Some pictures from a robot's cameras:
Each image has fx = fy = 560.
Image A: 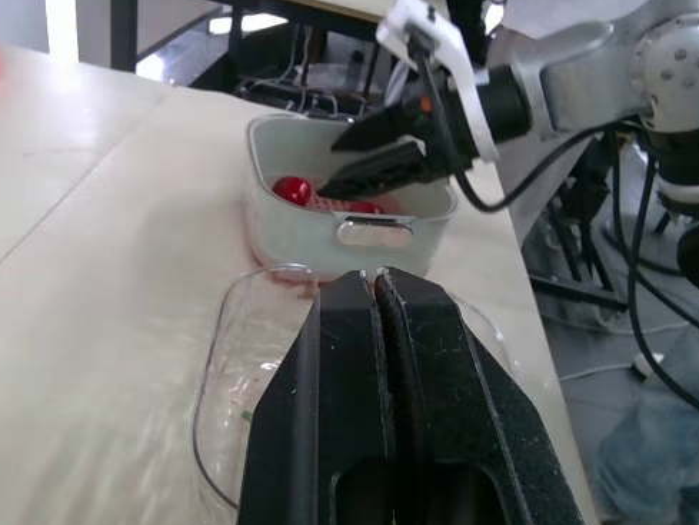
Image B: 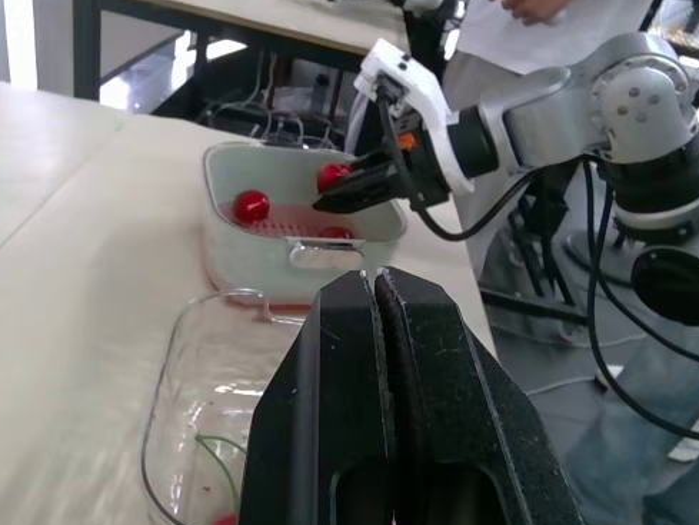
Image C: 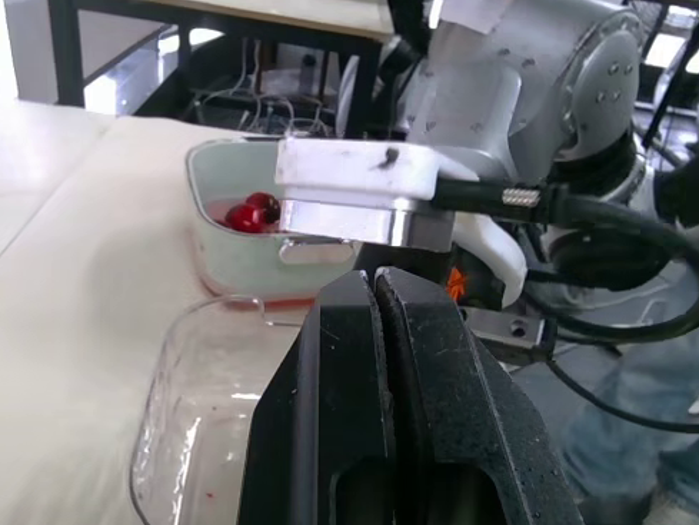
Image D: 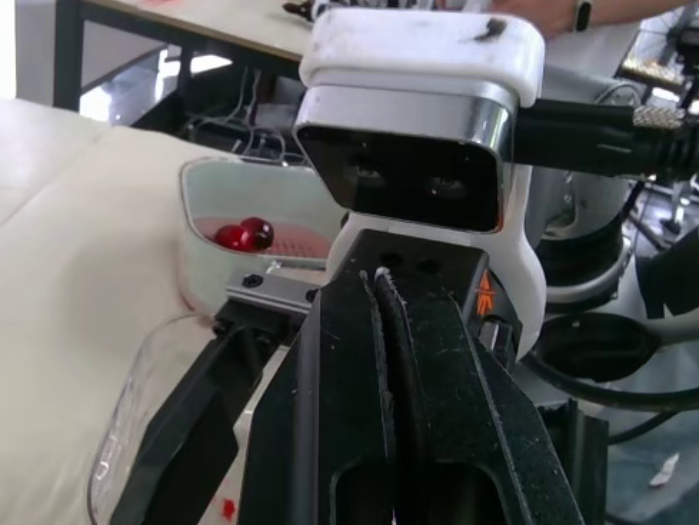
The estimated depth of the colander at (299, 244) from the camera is 0.49 m.
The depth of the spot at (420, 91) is 0.10 m.
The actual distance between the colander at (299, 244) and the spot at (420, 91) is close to 0.39 m.
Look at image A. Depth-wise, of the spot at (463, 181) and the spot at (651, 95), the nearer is the spot at (651, 95).
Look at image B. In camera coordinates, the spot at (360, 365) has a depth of 0.07 m.
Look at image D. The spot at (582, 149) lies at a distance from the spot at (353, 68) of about 0.05 m.
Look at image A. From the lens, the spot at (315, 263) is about 0.38 m away.
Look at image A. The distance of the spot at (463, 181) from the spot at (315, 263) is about 0.11 m.
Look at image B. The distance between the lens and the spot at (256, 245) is 0.38 m.
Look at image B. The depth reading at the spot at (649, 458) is 1.04 m.
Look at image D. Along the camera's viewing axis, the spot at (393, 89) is 0.11 m out.
